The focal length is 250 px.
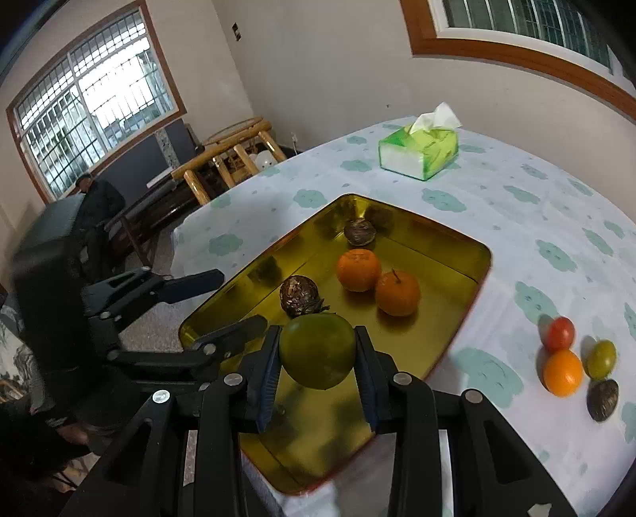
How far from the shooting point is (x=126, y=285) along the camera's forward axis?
14.8cm

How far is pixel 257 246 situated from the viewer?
32.4cm

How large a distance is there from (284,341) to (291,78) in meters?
1.825

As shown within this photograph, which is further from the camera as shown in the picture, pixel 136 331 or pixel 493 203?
pixel 136 331

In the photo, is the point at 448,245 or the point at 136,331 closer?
the point at 448,245

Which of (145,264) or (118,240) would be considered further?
(118,240)

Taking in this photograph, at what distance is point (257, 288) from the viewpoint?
0.243 m

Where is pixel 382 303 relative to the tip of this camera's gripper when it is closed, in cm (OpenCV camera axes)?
(5.3, -0.9, 6.8)

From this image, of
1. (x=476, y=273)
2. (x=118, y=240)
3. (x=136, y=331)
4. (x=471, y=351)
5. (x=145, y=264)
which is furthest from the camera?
(x=118, y=240)

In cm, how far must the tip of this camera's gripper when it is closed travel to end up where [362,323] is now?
9.1

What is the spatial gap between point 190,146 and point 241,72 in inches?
38.25

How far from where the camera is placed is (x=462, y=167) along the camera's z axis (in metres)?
0.347

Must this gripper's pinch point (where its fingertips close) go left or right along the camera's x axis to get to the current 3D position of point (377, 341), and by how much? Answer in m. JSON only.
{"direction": "right", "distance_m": 0.050}

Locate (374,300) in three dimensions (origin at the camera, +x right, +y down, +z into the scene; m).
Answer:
(0.054, 0.028, 0.223)

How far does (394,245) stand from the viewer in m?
0.261

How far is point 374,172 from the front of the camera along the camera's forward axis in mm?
388

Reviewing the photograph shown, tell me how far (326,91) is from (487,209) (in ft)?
4.284

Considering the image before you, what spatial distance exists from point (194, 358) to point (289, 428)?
0.099 meters

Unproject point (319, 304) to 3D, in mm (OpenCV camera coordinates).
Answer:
(3, 33, 230)

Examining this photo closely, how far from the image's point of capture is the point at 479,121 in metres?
0.565

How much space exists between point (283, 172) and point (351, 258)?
33.0cm

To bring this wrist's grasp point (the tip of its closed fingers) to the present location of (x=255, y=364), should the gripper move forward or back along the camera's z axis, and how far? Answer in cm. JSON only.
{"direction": "back", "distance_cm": 4.2}

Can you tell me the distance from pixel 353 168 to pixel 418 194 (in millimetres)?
144

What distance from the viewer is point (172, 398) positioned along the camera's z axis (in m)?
0.065

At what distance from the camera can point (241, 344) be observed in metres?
0.143

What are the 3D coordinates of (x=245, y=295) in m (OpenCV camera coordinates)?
(-0.070, 0.025, 0.234)

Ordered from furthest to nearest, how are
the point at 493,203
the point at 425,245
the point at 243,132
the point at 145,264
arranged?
the point at 145,264 > the point at 243,132 > the point at 493,203 > the point at 425,245
